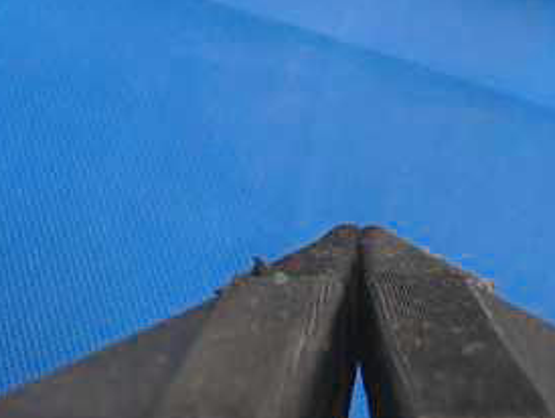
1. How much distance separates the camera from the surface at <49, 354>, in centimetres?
23.6
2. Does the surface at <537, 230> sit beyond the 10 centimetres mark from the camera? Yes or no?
yes
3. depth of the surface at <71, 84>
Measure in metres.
0.276
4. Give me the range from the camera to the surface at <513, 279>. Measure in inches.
9.8
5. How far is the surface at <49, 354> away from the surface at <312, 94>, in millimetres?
81
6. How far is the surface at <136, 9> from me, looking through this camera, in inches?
11.4
